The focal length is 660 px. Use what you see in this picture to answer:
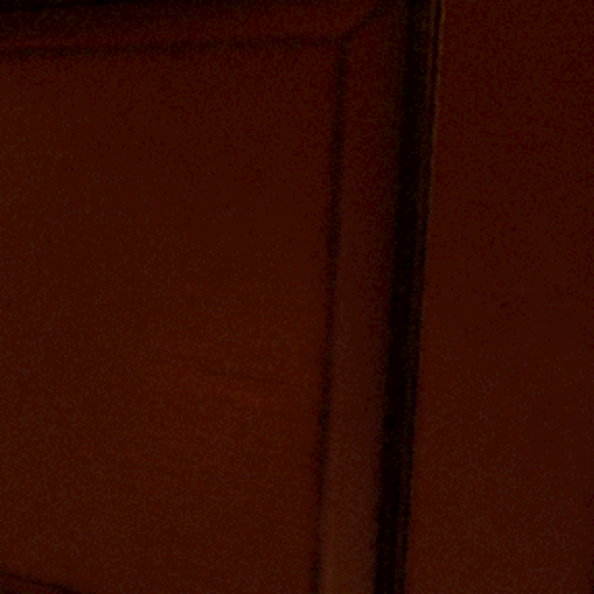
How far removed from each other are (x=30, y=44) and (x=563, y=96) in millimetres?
483

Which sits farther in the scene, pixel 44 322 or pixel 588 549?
pixel 44 322

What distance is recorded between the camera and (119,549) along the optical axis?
26.4 inches

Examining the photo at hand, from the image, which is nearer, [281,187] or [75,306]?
[281,187]

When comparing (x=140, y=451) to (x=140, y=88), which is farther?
(x=140, y=451)

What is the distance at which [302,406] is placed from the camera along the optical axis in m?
0.58

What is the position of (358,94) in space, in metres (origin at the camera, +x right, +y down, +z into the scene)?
(0.05, -0.16, 0.53)

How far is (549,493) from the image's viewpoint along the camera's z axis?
53 cm

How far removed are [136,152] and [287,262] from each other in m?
0.18

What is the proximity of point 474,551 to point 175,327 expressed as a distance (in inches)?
12.4

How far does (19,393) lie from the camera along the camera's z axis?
26.9 inches

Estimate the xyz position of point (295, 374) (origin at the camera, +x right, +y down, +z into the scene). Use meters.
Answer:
(0.00, 0.07, 0.58)

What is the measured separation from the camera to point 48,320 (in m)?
0.66

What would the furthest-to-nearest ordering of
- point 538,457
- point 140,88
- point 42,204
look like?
point 42,204, point 140,88, point 538,457

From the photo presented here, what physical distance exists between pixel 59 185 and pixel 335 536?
0.41m

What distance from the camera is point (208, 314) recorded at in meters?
0.60

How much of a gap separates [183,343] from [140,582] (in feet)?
0.82

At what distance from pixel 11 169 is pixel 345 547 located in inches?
18.9

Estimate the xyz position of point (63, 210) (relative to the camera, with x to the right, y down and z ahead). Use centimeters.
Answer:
(-23, -9, 63)

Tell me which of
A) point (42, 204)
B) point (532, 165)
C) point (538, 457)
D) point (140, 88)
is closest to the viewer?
point (532, 165)

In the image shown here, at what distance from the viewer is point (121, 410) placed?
64 cm

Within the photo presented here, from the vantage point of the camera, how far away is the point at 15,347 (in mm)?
677

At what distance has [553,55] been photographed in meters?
0.48
